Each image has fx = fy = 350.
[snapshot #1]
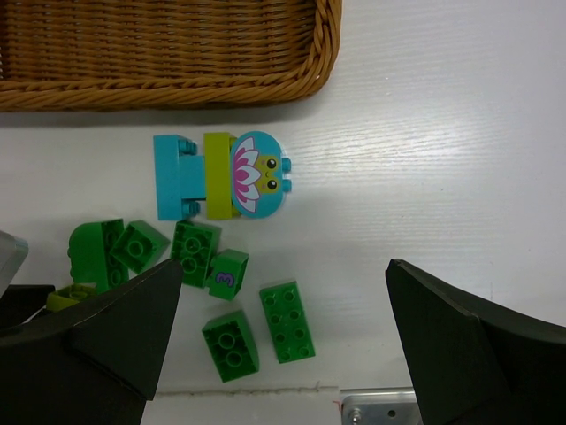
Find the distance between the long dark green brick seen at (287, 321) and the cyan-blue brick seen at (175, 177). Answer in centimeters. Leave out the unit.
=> 14.3
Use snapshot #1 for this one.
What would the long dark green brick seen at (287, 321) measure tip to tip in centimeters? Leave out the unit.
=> 6.4
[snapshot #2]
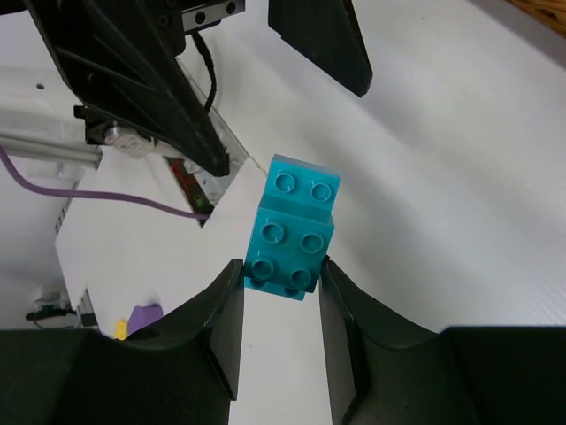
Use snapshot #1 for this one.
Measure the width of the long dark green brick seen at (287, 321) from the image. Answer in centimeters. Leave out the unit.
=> 3.1
